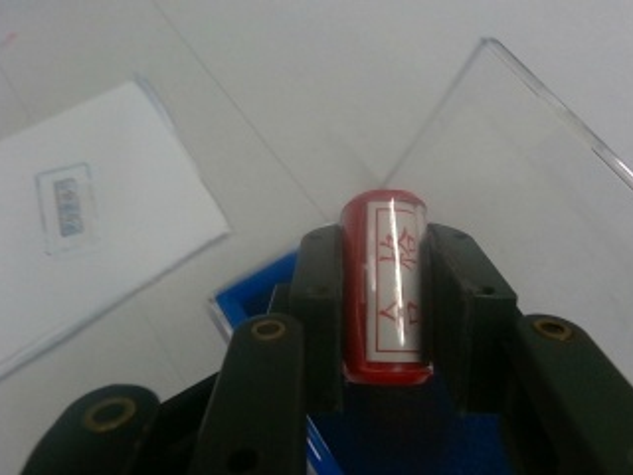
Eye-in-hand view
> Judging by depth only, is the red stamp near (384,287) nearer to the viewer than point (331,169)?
Yep.
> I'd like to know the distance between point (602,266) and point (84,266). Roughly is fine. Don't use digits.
Two hundred forty-two millimetres.
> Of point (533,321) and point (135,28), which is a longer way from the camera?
Point (135,28).
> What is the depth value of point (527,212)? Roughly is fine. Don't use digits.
Two hundred nine millimetres.
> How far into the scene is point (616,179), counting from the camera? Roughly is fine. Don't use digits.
Two hundred seventeen millimetres.
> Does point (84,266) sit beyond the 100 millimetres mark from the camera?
Yep.
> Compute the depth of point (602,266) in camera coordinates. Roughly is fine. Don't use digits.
One hundred ninety-eight millimetres.
